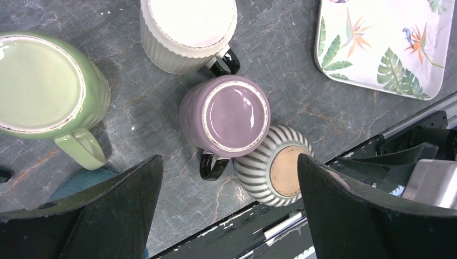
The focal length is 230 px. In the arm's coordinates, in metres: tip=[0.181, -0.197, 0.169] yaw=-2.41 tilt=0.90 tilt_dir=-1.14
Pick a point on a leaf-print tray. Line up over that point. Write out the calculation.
Leaf-print tray: at (383, 37)
Spot straight below the gripper: (199, 146)
Gap right in the image ≈ 0.341 m
Gap up in the image ≈ 0.168 m
Image right, in the arm's axes = (cos(yaw), sin(yaw)) = (cos(-2.41), sin(-2.41)) = (-0.744, -0.668)
Image up, in the arm's axes = (-sin(yaw), cos(yaw)) = (0.668, -0.744)
Move = gap right × image right + gap up × image up = 0.341 × (-0.744, -0.668) + 0.168 × (0.668, -0.744) = (-0.141, -0.353) m
New position = tip + move = (0.181, -0.197) + (-0.141, -0.353) = (0.040, -0.550) m
Length of the move = √((-0.141)² + (-0.353)²) = 0.380 m
Lined up to begin with (within 0.02 m)? 0.380 ≥ 0.02, so no
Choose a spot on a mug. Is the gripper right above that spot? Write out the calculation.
Mug: at (56, 94)
Spot straight below the gripper: (199, 146)
Gap right in the image ≈ -0.113 m
Gap up in the image ≈ 0.045 m
Image right, in the arm's axes = (cos(yaw), sin(yaw)) = (cos(-2.41), sin(-2.41)) = (-0.744, -0.668)
Image up, in the arm's axes = (-sin(yaw), cos(yaw)) = (0.668, -0.744)
Move = gap right × image right + gap up × image up = -0.113 × (-0.744, -0.668) + 0.045 × (0.668, -0.744) = (0.114, 0.042) m
New position = tip + move = (0.181, -0.197) + (0.114, 0.042) = (0.295, -0.155) m
Length of the move = √(0.114² + 0.042²) = 0.121 m
Lined up (within 0.02 m)? 0.121 ≥ 0.02, so no
